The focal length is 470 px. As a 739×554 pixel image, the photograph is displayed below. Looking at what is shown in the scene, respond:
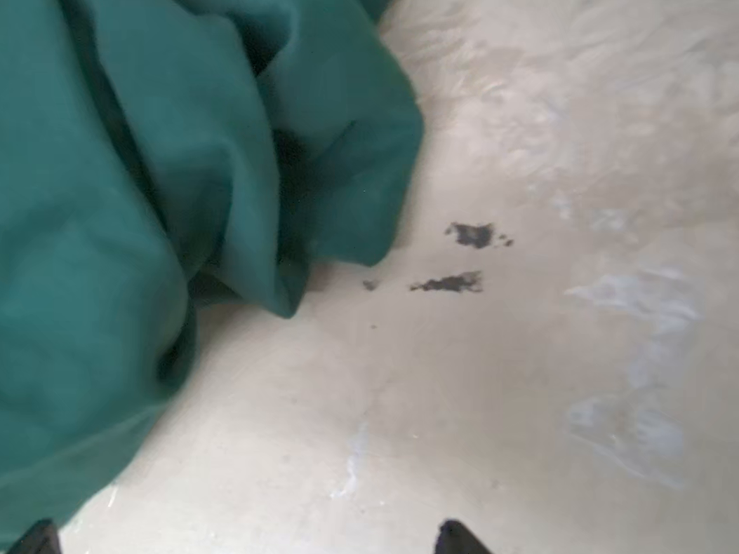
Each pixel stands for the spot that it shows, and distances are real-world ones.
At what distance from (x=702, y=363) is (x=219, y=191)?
147 millimetres

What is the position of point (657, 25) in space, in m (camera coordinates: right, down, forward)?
(0.089, -0.077, 0.185)

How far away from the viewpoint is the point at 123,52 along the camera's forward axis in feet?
0.398

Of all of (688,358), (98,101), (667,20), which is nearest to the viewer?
(98,101)

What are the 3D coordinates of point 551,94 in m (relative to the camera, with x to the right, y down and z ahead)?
(0.059, -0.060, 0.189)

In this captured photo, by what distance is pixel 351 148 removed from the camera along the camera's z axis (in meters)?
0.182

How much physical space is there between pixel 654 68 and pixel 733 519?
12.7 centimetres

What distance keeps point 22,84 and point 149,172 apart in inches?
1.53

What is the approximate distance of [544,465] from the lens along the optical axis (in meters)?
0.166

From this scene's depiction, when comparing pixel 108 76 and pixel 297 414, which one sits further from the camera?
pixel 297 414

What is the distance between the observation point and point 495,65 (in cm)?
19.6

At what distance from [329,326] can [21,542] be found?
130 mm

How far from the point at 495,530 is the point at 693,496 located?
0.171 ft

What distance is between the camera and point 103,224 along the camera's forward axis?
0.116m

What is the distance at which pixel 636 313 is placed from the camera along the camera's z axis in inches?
6.67

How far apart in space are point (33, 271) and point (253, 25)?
101mm

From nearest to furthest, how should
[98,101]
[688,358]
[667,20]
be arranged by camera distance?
[98,101] < [688,358] < [667,20]

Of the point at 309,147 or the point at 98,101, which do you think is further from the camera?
the point at 309,147

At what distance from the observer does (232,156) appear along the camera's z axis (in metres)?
0.133

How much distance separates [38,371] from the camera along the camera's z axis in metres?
0.115

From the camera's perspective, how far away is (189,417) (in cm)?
19.5

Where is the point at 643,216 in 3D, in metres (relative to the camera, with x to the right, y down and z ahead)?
(0.081, -0.017, 0.174)

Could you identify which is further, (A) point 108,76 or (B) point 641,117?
(B) point 641,117
